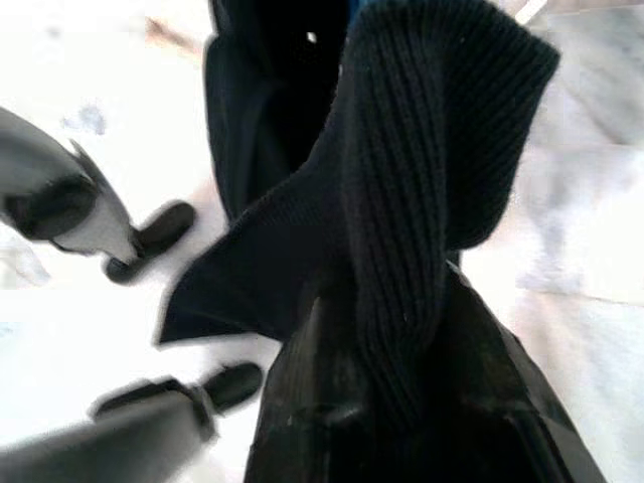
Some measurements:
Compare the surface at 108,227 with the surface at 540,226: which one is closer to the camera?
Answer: surface at 108,227
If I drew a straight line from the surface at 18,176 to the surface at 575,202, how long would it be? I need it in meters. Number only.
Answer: 0.859
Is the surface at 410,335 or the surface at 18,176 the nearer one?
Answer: surface at 410,335
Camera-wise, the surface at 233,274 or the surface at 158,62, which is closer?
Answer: surface at 233,274
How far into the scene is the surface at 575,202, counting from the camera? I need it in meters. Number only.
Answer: 0.778
